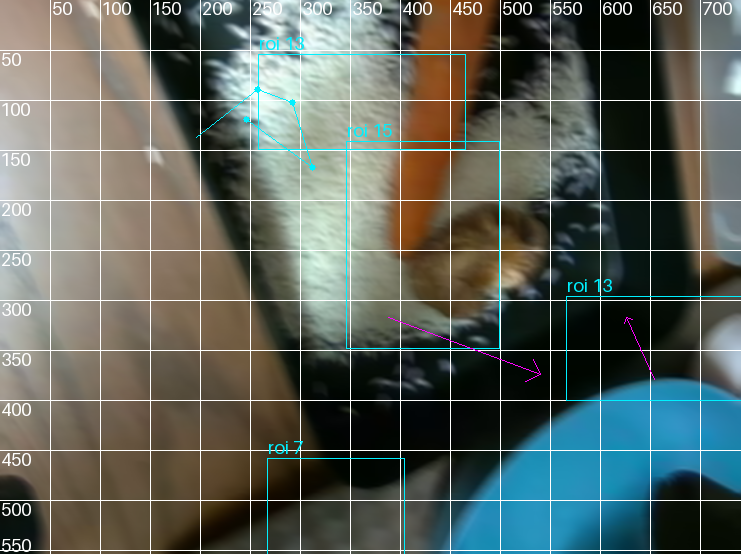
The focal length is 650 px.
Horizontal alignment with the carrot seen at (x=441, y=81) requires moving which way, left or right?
right
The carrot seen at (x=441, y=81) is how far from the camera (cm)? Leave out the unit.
24.7
